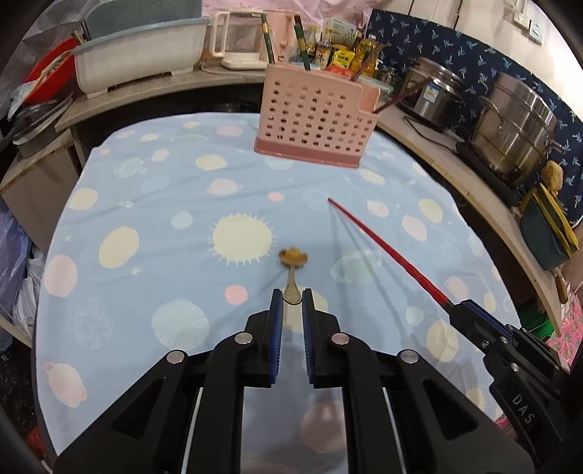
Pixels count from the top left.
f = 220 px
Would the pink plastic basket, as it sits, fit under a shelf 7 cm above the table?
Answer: No.
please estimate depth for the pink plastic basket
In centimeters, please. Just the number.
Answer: 29.4
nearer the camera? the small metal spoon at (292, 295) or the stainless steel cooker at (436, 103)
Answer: small metal spoon
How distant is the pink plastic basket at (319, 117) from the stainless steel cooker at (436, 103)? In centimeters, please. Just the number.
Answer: 64.5
